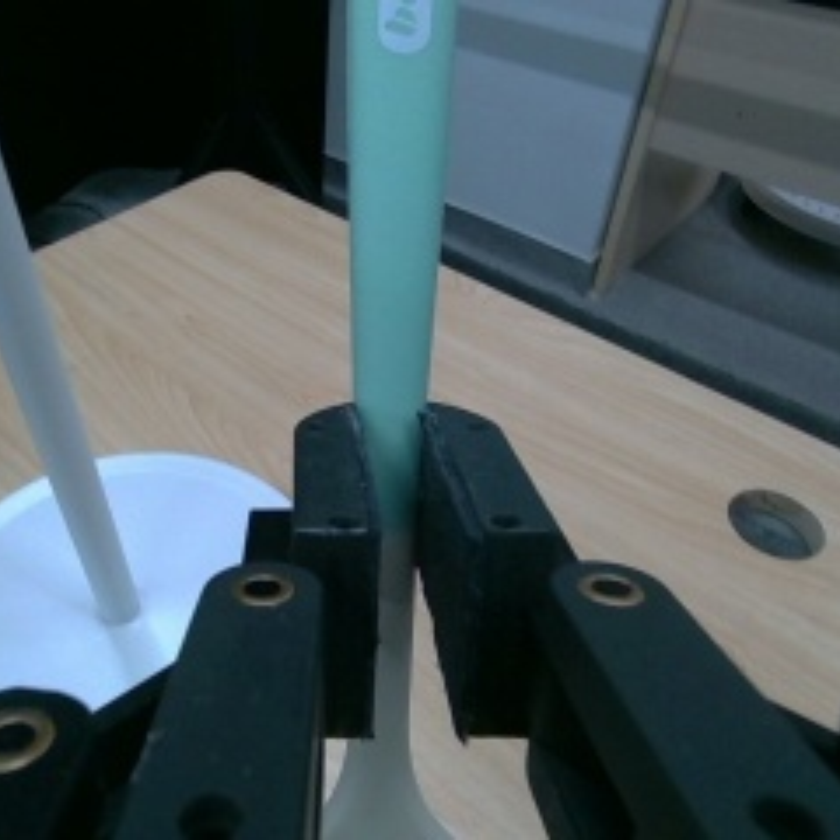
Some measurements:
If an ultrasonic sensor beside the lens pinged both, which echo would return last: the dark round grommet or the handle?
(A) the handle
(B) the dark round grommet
B
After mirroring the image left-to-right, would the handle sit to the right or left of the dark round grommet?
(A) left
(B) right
B
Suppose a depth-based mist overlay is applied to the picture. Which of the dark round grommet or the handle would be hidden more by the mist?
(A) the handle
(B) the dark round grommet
B
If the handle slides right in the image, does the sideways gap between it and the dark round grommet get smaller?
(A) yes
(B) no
A
